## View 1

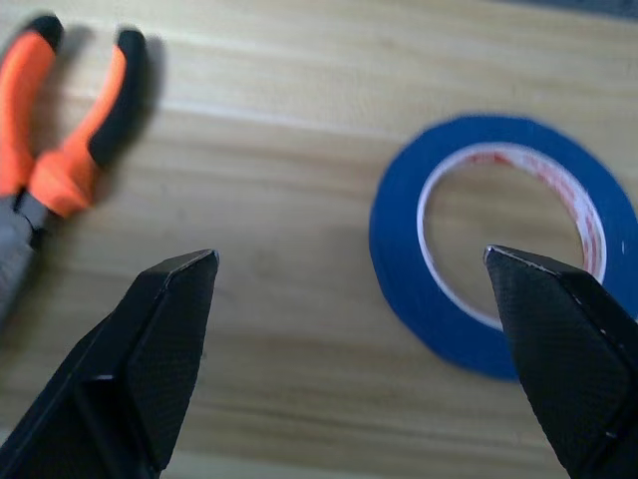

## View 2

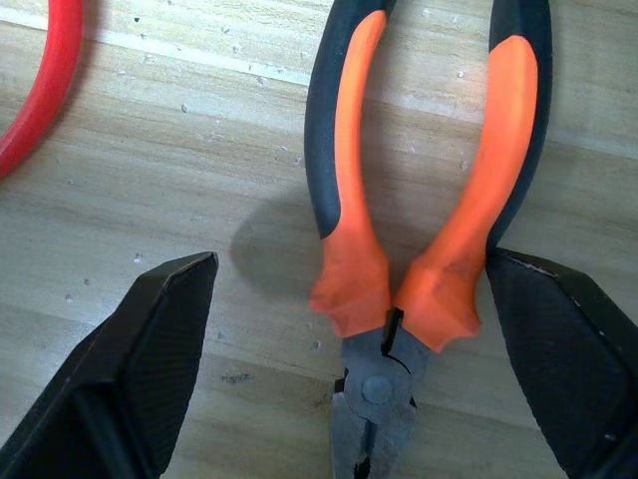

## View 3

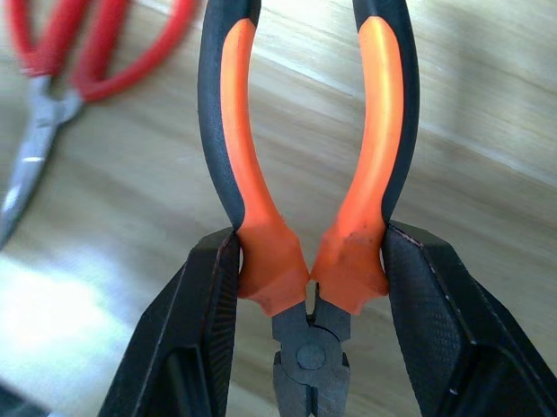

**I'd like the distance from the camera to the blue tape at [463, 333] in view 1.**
Around 15.1 cm.

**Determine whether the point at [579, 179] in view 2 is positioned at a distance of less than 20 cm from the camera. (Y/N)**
Y

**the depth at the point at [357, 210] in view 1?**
17.2 cm or so.

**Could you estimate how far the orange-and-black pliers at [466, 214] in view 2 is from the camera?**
It's roughly 9.3 cm from the lens.

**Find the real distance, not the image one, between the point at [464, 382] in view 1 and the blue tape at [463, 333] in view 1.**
They're about 2.1 cm apart.

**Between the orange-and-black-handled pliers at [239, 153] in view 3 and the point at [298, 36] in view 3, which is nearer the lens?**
The closer one is the orange-and-black-handled pliers at [239, 153] in view 3.

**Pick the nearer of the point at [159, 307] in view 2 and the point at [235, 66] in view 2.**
Looks like the point at [159, 307] in view 2.

